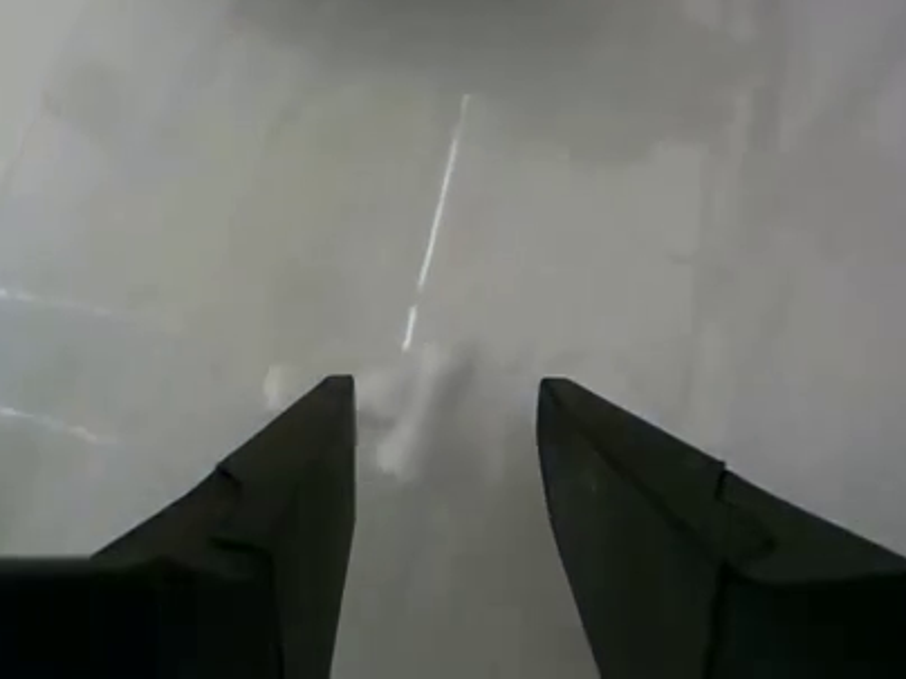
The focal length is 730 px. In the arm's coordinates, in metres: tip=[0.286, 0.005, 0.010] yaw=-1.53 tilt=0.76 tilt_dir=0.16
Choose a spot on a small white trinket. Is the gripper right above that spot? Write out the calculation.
Small white trinket: at (411, 406)
Spot straight below the gripper: (454, 429)
Gap right in the image ≈ -0.008 m
Gap up in the image ≈ 0.004 m
Image right, in the arm's axes = (cos(yaw), sin(yaw)) = (cos(-1.53), sin(-1.53)) = (0.041, -0.999)
Image up, in the arm's axes = (-sin(yaw), cos(yaw)) = (0.999, 0.041)
Move = gap right × image right + gap up × image up = -0.008 × (0.041, -0.999) + 0.004 × (0.999, 0.041) = (0.004, 0.008) m
Target = tip + move = (0.286, 0.005) + (0.004, 0.008) = (0.290, 0.013) m
Distance to move = √(0.004² + 0.008²) = 0.009 m
Lined up (within 0.02 m)? 0.009 < 0.02, so yes
